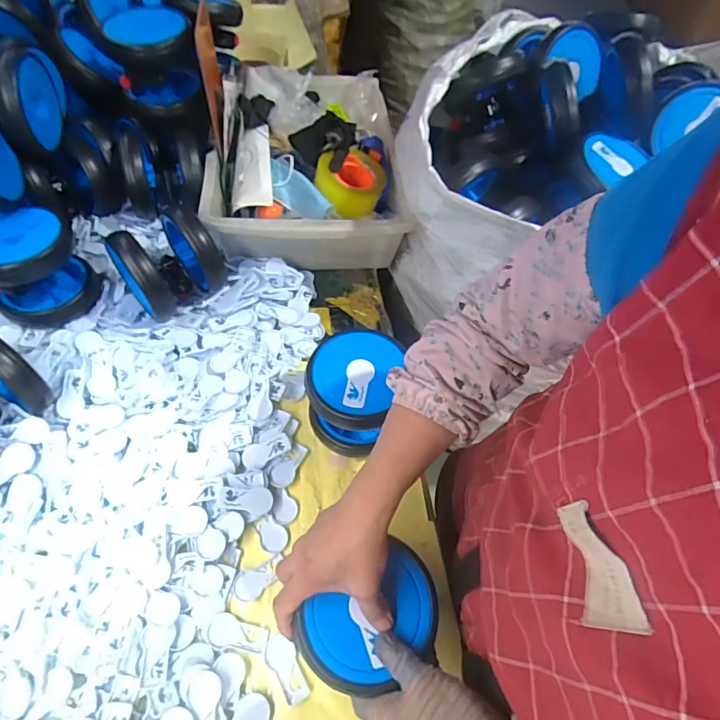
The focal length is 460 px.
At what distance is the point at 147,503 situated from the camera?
0.54 m

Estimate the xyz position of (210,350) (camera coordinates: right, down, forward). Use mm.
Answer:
(-217, -14, 663)

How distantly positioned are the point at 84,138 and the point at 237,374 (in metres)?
0.47

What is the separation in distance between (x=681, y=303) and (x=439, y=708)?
33.1cm

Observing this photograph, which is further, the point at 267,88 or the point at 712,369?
the point at 267,88

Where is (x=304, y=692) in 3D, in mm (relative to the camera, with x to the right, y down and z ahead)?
(-57, 342, 470)

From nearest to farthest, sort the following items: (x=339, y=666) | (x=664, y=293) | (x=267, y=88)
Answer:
(x=664, y=293)
(x=339, y=666)
(x=267, y=88)

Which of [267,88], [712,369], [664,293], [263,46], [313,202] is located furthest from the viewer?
[263,46]

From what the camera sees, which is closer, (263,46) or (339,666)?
(339,666)

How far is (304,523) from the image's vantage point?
1.845 ft

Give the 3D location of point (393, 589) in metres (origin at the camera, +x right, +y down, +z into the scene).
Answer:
(0.032, 0.216, 0.429)

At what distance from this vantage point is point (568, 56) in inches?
27.04

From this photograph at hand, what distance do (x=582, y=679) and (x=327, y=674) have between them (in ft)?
0.77

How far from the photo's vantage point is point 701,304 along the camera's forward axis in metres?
0.20

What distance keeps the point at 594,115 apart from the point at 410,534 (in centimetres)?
62.1

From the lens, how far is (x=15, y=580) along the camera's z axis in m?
0.49

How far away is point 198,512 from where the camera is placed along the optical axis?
0.54 metres

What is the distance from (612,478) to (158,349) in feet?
1.97

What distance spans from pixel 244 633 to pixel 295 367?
0.34 meters

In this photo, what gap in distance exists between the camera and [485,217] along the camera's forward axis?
553 millimetres

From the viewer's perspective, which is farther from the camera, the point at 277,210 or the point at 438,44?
the point at 438,44

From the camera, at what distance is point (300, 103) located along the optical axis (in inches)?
32.73

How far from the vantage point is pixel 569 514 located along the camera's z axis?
0.26 metres
